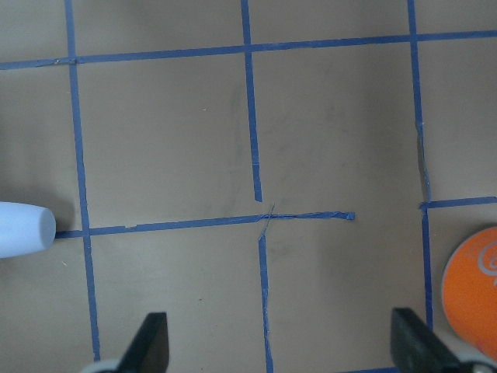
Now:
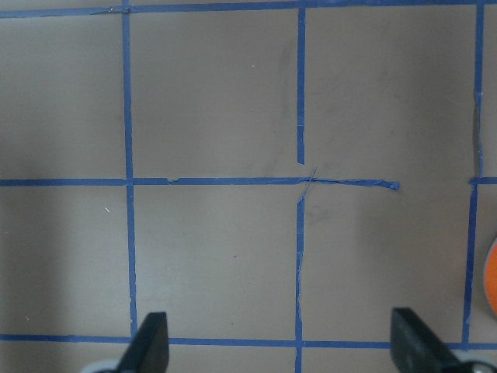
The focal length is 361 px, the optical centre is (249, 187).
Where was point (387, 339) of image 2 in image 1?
[359, 367]
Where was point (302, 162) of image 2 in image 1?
[260, 200]
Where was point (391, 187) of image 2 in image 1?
[347, 218]
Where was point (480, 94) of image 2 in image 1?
[421, 124]
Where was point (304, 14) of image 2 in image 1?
[250, 58]
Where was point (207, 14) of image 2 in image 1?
[155, 61]
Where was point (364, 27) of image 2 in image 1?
[308, 67]
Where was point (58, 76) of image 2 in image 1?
[5, 130]
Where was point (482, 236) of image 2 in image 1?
[437, 258]
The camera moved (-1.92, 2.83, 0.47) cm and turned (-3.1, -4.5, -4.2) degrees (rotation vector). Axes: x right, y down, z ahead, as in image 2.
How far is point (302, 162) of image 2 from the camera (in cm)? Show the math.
Same point in image 1: (260, 200)
Lens distortion: small
Without the rotation = (260, 200) rotated by (3.1, 4.5, 4.2) degrees = (288, 182)
Parallax in y = 182 - 162 = 20 px
Pixels from centre = 182 - 187 = -5 px
Depth = (focal length * move down - pixels from centre * move ahead) / parallax = (361 * 2.83 - (-5) * 0.47) / 20 = (1021.63 - (-2.35)) / 20 = 1023.98 / 20 = 51.2 cm
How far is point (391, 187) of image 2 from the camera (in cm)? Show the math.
Same point in image 1: (347, 218)
Lens distortion: small
Without the rotation = (347, 218) rotated by (3.1, 4.5, 4.2) degrees = (376, 207)
Parallax in y = 207 - 187 = 20 px
Pixels from centre = 207 - 187 = 20 px
Depth = (focal length * move down - pixels from centre * move ahead) / parallax = (361 * 2.83 - 20 * 0.47) / 20 = (1021.63 - 9.4) / 20 = 1012.23 / 20 = 50.6 cm
